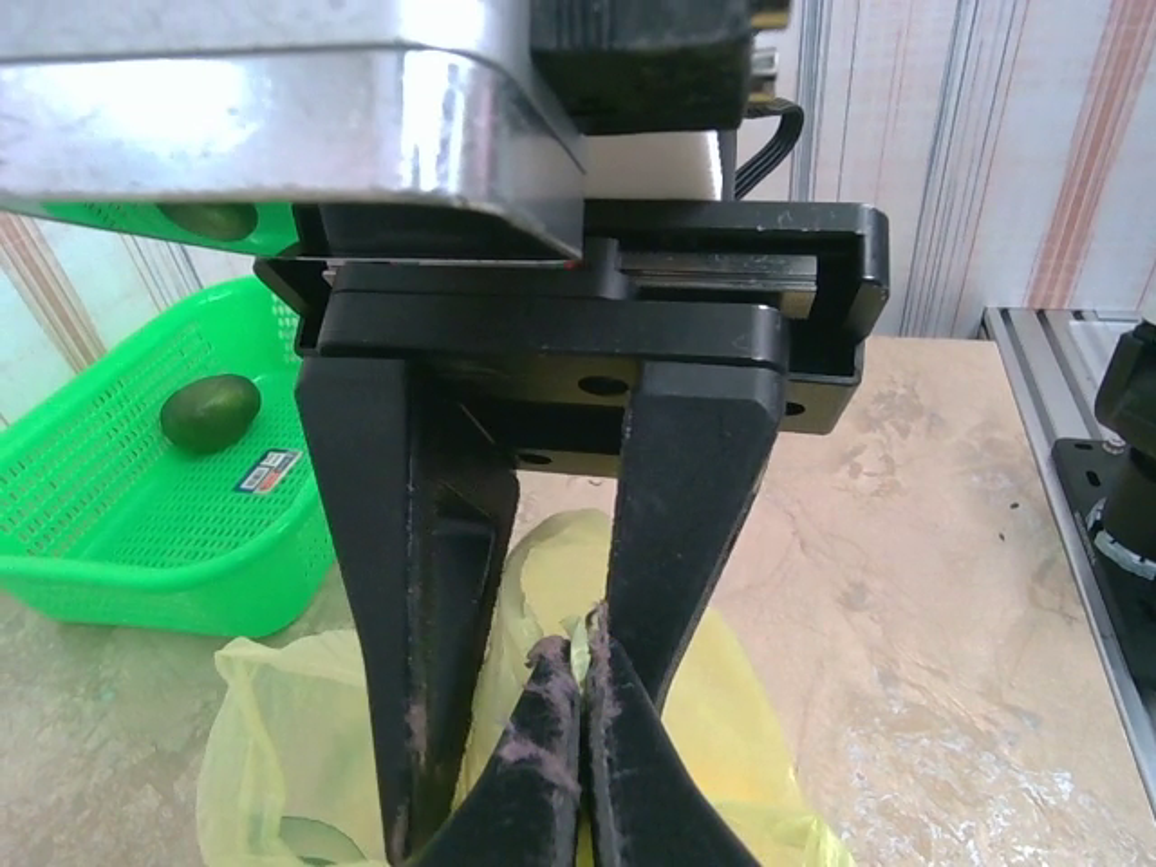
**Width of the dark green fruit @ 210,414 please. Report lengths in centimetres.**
around 7.9 centimetres

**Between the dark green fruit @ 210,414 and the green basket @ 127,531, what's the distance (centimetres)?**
around 10.9 centimetres

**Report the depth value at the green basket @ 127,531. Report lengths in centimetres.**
around 53.2 centimetres

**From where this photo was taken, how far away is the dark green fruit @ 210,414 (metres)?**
around 0.576 metres

